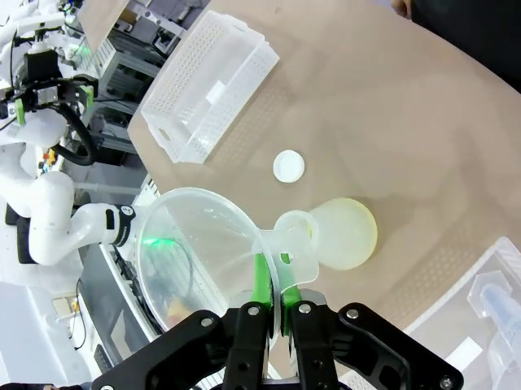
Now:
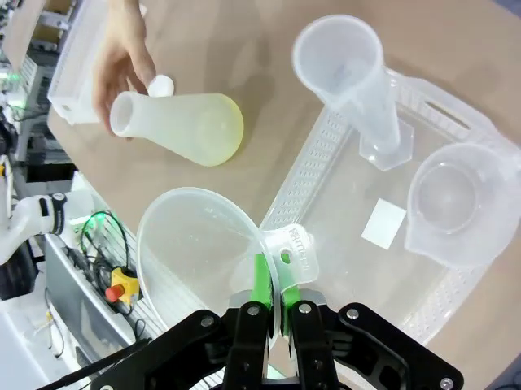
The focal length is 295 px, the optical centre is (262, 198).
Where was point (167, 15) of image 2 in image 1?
[306, 78]
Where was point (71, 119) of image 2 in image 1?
[174, 156]
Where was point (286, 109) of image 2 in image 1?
[418, 238]
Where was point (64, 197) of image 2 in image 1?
[133, 213]
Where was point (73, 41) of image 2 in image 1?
[182, 58]
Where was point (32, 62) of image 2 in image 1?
[110, 46]
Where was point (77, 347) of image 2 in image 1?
[99, 345]
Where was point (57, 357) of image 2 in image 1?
[76, 349]
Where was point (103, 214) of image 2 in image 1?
[173, 242]
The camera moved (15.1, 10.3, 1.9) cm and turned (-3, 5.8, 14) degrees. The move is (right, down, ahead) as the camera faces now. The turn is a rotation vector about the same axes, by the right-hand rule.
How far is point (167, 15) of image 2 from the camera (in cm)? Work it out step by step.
In image 1: (306, 78)
Lens distortion: too large to triangulate
Estimated depth: about 46.2 cm
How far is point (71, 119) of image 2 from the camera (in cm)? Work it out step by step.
In image 1: (174, 156)
Lens distortion: too large to triangulate
Estimated depth: about 51.4 cm
